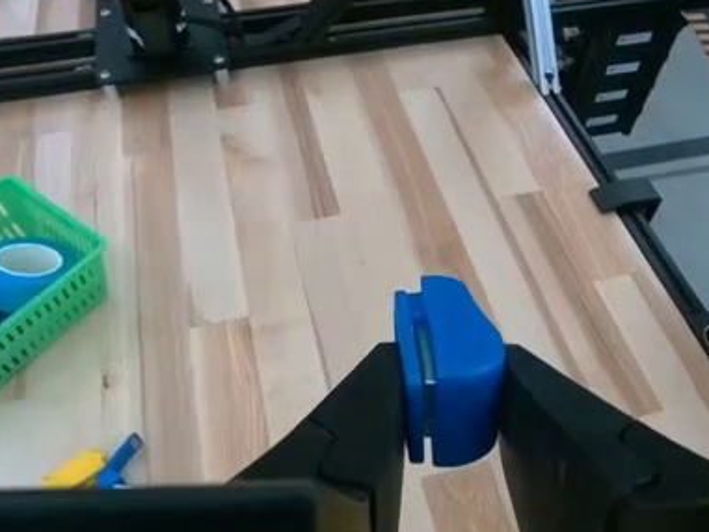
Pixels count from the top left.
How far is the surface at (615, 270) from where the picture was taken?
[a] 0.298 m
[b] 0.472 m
[b] 0.472 m
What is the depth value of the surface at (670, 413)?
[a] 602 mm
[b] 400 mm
[b] 400 mm
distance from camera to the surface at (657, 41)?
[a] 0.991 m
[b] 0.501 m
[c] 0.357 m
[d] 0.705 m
[d] 0.705 m
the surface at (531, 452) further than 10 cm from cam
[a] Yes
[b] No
[b] No
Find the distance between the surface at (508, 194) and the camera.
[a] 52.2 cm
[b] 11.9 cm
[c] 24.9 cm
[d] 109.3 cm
[a] 52.2 cm
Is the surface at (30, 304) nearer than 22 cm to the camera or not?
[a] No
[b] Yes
[a] No
